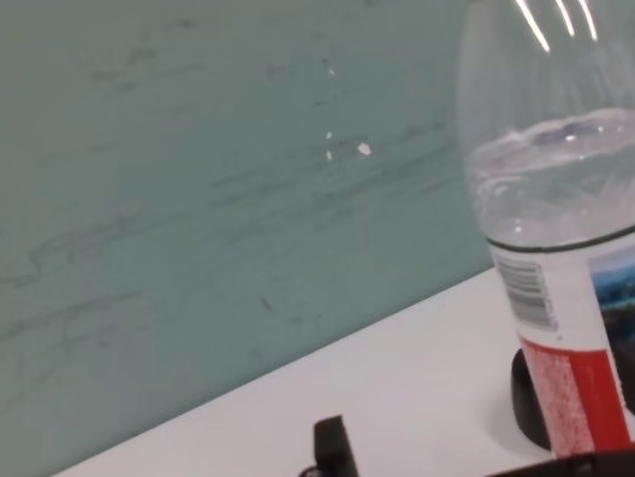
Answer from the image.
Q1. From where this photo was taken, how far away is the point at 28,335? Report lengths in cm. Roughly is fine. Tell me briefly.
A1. Along the camera's viewing axis, the point at 28,335 is 46 cm out.

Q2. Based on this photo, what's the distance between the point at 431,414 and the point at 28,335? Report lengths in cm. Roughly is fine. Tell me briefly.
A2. The Euclidean distance from the point at 431,414 to the point at 28,335 measures 26 cm.

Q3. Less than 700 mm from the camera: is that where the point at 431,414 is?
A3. Yes

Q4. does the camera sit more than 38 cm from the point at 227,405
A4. Yes

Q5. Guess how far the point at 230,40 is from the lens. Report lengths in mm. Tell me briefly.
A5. The depth of the point at 230,40 is 473 mm.

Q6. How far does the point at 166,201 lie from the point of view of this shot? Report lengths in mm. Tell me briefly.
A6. The estimated depth of the point at 166,201 from the camera is 476 mm.

